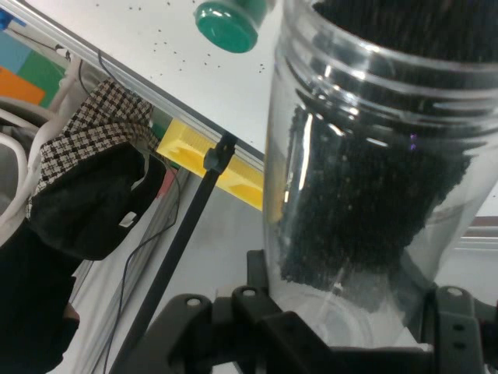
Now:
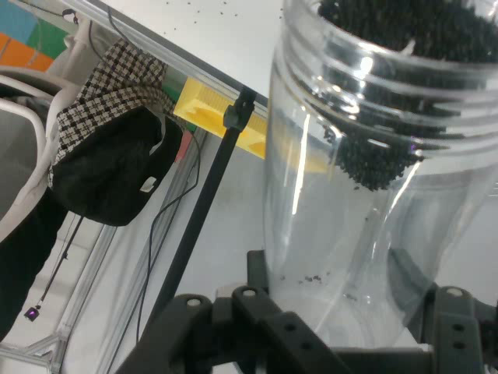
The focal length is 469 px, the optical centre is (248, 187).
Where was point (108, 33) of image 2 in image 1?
[97, 71]
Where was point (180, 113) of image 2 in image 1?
[163, 152]
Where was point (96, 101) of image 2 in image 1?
[81, 135]
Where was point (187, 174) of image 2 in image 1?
[168, 211]
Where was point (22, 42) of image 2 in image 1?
[13, 72]
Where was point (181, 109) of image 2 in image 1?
[164, 148]
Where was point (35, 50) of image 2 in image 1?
[25, 81]
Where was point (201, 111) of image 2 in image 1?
[183, 151]
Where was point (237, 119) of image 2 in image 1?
[217, 162]
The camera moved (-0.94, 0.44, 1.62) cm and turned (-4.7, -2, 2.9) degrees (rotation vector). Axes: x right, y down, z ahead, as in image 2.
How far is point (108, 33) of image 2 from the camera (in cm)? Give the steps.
Match in image 1: (97, 71)
Lens distortion: small
Corrected for the turn = (97, 71) rotated by (4.7, 2, -2.9) degrees = (105, 38)
Disparity in y = 38 - 33 = 5 px, too small to triangulate
Estimated depth ~ 140.7 cm
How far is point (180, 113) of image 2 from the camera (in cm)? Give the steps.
Match in image 1: (163, 152)
Lens distortion: small
Corrected for the turn = (163, 152) rotated by (4.7, 2, -2.9) degrees = (176, 117)
Disparity in x = 176 - 180 = -4 px, too small to triangulate
Estimated depth ~ 94.4 cm
